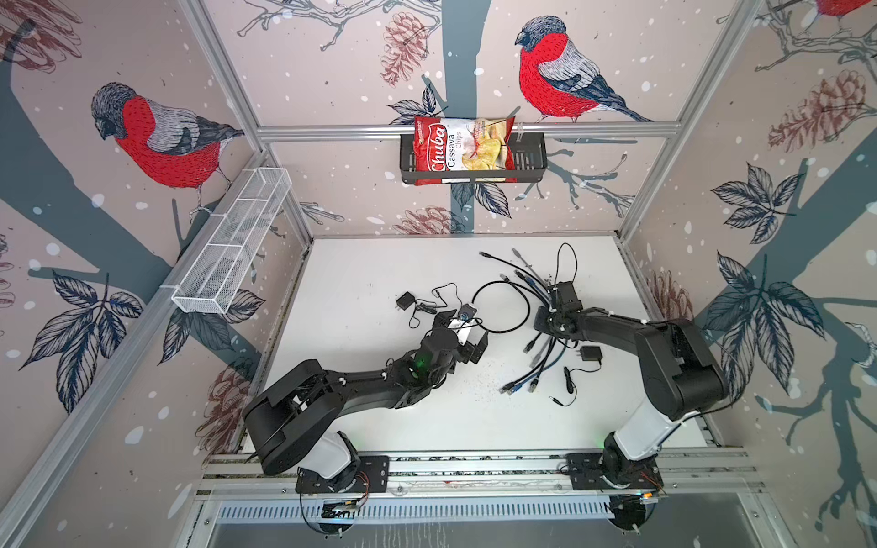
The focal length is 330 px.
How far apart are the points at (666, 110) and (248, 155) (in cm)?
120.0
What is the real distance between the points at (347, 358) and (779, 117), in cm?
114.0
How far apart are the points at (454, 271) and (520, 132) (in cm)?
48.1
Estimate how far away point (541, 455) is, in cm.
78.0
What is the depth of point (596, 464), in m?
0.748
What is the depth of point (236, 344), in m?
0.880
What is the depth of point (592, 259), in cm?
119.1
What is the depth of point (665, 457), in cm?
77.9
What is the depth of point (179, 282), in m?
0.653
